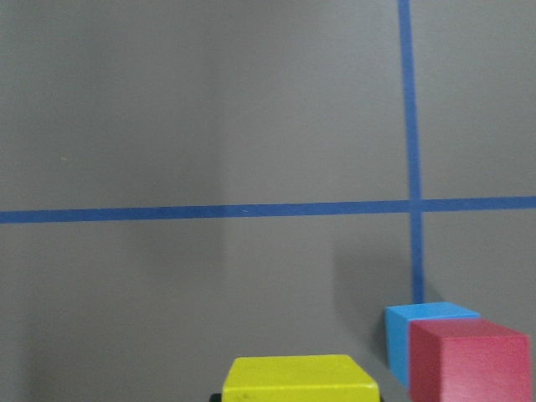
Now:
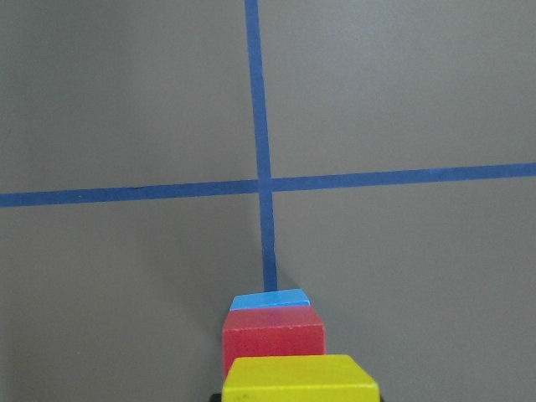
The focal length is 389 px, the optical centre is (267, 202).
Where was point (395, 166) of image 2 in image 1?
[534, 192]
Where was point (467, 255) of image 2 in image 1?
out of view
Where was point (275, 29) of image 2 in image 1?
[425, 63]
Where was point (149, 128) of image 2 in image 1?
[309, 150]
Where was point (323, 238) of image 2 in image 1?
[468, 256]
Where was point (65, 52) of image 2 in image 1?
[233, 78]
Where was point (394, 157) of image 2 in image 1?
[532, 184]
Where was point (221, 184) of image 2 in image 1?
[374, 203]
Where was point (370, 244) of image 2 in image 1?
[510, 263]
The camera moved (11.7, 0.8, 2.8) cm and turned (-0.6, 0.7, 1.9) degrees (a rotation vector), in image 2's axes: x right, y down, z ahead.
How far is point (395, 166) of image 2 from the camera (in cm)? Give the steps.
Match in image 1: (534, 192)
Lens distortion: small
With the camera's turn undone = (534, 192) rotated by (0.6, -0.7, -1.9) degrees = (527, 179)
Disparity in x = 527 - 395 = 132 px
Pixels from centre = 527 - 267 = 260 px
Depth = (focal length · move right - pixels from centre · move ahead) / disparity = (389 · 11.7 - 260 · 2.8) / 132 = (4551.3 - 728) / 132 = 3823.3 / 132 = 29.0 cm
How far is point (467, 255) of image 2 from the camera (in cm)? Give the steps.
Match in image 1: out of view, so can't triangulate
Estimated depth ≈ 28.6 cm
